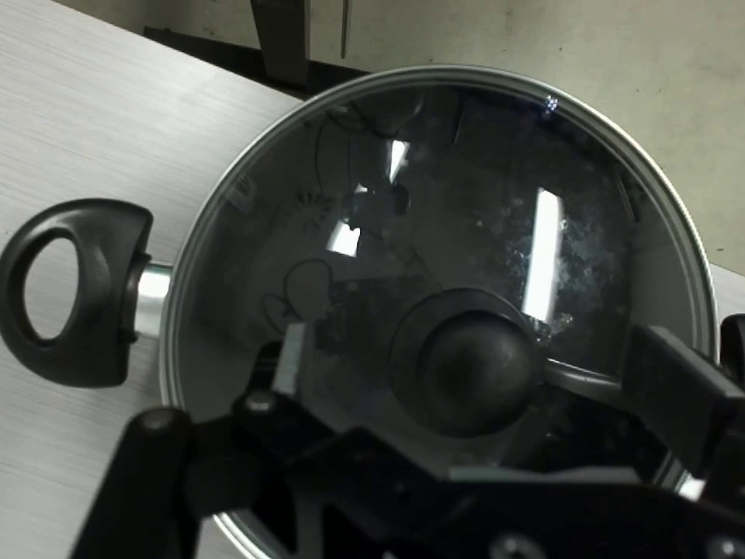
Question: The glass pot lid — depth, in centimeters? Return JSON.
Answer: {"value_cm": 24.1}

